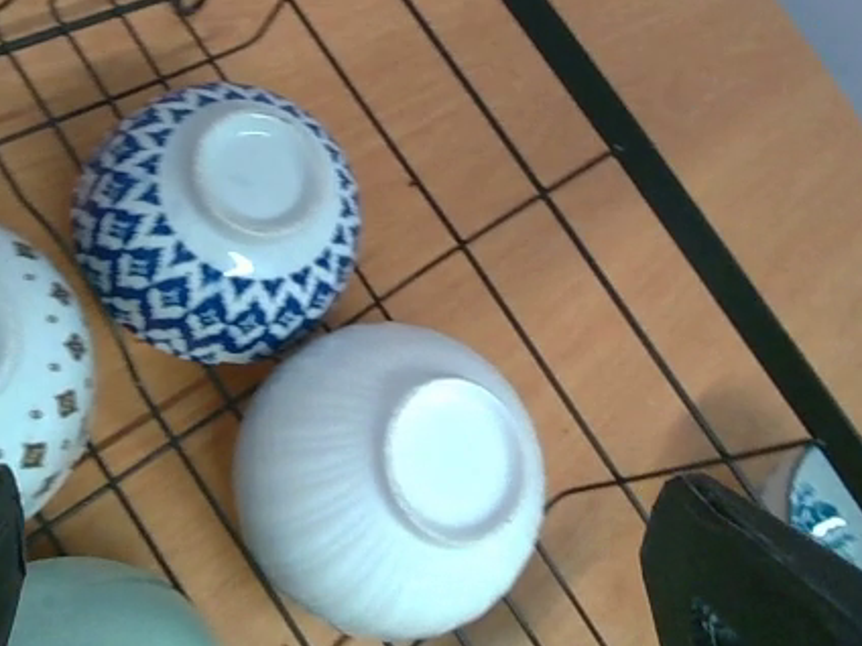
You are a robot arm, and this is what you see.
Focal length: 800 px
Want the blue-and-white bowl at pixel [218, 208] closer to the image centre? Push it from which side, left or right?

Left

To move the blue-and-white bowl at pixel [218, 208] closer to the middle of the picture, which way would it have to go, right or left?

Right

